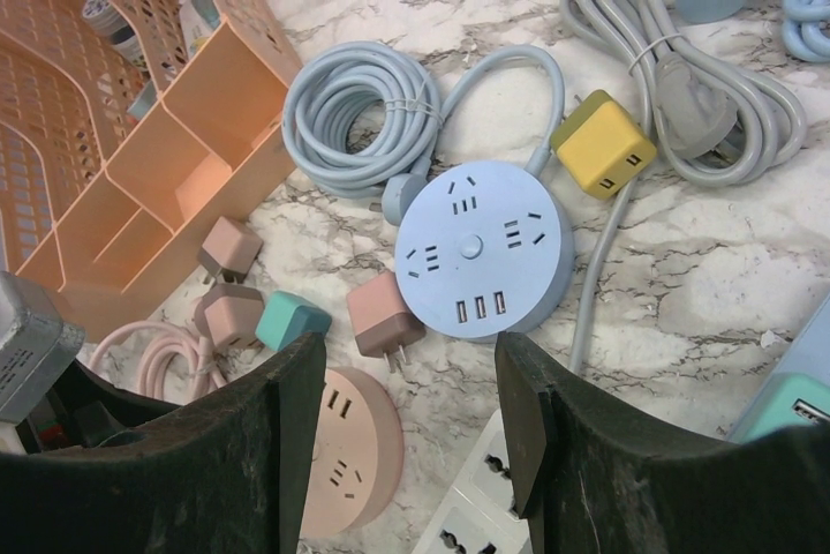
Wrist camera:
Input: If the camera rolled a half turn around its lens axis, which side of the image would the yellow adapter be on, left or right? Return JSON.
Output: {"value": "left"}
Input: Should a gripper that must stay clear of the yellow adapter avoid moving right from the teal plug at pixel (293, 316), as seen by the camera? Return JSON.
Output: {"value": "yes"}
